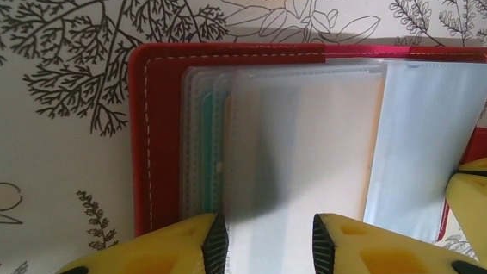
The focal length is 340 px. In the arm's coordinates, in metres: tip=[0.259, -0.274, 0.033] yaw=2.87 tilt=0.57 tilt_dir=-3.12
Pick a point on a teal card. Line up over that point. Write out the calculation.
Teal card: at (206, 148)
Going straight down, the gripper lands at: (255, 214)
Offset right in the image ~ -0.013 m
Offset up in the image ~ 0.024 m
Image right, in the arm's axes = (cos(yaw), sin(yaw)) = (cos(2.87), sin(2.87)) = (-0.963, 0.268)
Image up, in the arm's axes = (-sin(yaw), cos(yaw)) = (-0.268, -0.963)
Move = offset right * image right + offset up * image up = -0.013 * (-0.963, 0.268) + 0.024 * (-0.268, -0.963) = (0.006, -0.027) m
Goal = tip + move = (0.259, -0.274) + (0.006, -0.027) = (0.265, -0.301) m
Length of the move = sqrt(0.006**2 + (-0.027)**2) = 0.028 m
Already lined up (within 0.02 m)? 0.028 >= 0.02, so no
